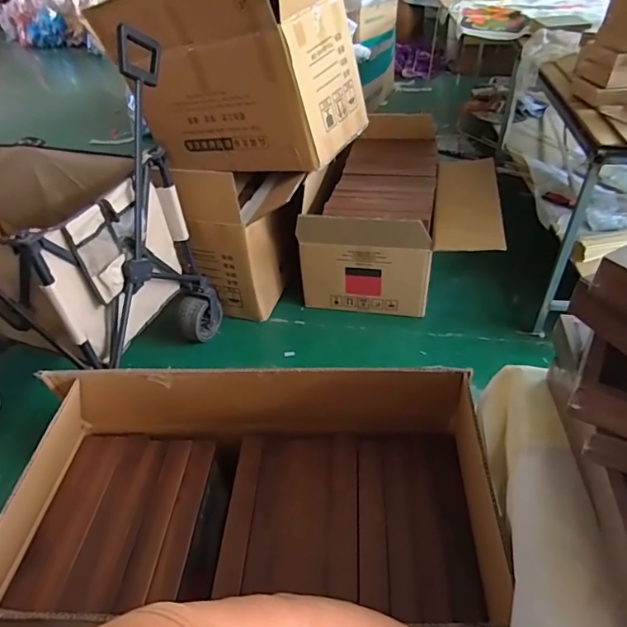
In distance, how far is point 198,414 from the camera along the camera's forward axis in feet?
2.90

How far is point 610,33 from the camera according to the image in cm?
122.9

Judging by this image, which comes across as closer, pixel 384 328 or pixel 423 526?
pixel 423 526

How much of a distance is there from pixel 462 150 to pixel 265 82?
1.57 meters

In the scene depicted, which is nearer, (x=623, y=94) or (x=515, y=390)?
(x=515, y=390)

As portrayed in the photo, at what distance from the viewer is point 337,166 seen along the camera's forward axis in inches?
73.84

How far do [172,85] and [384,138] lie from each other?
2.746 ft

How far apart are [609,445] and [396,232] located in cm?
105.4

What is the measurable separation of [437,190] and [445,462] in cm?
118.0

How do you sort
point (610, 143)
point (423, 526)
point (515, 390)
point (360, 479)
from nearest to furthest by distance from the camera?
point (515, 390)
point (423, 526)
point (360, 479)
point (610, 143)

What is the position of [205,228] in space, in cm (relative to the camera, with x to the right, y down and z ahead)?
(-35.4, -28.1, 153.3)

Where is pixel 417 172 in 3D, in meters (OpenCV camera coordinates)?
(0.389, -0.531, 1.752)

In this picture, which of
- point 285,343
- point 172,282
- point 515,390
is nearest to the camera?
point 515,390

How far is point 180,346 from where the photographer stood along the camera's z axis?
1.66m

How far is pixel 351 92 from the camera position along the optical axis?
154.7cm

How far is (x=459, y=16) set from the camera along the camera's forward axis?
7.241ft

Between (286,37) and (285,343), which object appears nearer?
(286,37)

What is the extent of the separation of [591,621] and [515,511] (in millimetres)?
118

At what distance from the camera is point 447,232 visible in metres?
1.56

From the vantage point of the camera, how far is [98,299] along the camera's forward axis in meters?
1.24

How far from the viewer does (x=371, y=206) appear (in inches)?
62.25

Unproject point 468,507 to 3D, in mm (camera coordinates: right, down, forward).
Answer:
(252, 316, 760)

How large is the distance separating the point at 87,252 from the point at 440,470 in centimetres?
96.4
